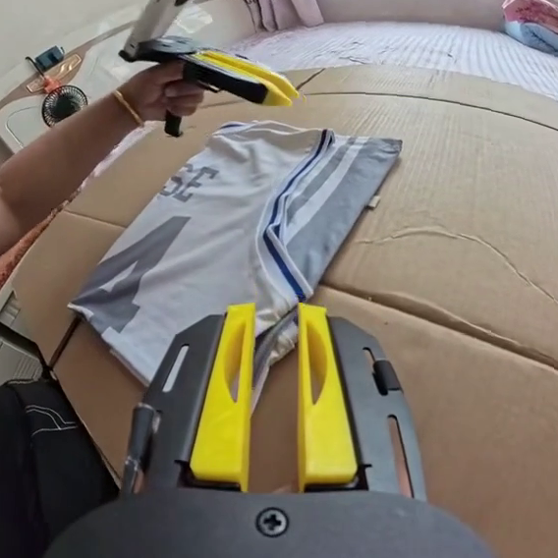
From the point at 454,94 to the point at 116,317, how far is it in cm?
95.6

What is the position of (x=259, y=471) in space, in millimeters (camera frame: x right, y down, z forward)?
(-18, 186, 227)

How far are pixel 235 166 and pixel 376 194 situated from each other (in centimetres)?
29.0

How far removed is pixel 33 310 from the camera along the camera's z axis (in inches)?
20.98

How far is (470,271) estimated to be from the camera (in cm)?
28.7

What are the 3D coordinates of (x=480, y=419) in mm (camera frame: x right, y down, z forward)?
(192, 126, 195)

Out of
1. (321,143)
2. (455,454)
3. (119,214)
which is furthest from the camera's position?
(119,214)

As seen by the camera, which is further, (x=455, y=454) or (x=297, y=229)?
(x=297, y=229)

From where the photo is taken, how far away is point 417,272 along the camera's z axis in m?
0.31

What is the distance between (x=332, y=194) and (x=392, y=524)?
16.43 inches

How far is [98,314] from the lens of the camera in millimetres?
415

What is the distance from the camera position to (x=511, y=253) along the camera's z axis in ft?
0.93

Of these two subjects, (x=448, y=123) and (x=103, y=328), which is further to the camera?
(x=448, y=123)

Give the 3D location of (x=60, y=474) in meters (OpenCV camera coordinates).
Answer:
(-0.319, 0.270, 0.253)

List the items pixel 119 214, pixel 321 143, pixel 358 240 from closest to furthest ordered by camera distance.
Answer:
pixel 358 240, pixel 321 143, pixel 119 214

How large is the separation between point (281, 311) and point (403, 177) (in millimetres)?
314

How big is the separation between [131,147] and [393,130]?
3.290 ft

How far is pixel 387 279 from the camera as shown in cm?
31.3

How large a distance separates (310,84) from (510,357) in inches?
37.54

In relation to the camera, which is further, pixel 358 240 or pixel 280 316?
pixel 358 240

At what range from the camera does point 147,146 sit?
907 mm

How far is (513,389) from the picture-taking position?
0.653 ft

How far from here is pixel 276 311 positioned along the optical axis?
0.917 ft
